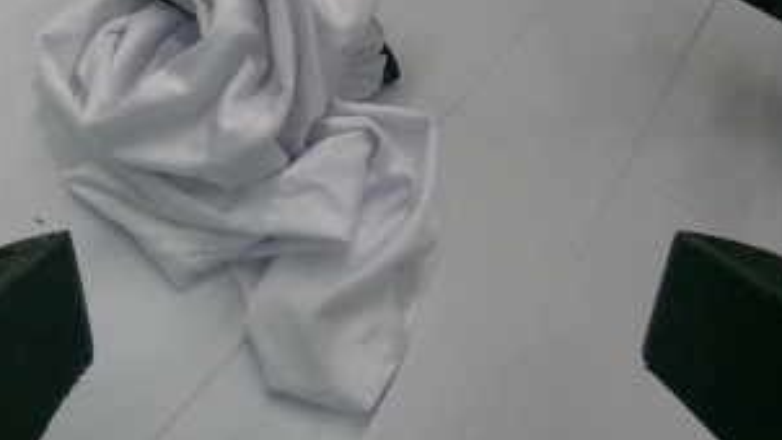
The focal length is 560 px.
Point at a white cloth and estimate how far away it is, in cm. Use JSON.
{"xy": [262, 174], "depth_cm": 18.7}
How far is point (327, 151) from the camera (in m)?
0.194
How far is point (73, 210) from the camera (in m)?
0.215
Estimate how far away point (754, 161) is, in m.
0.330
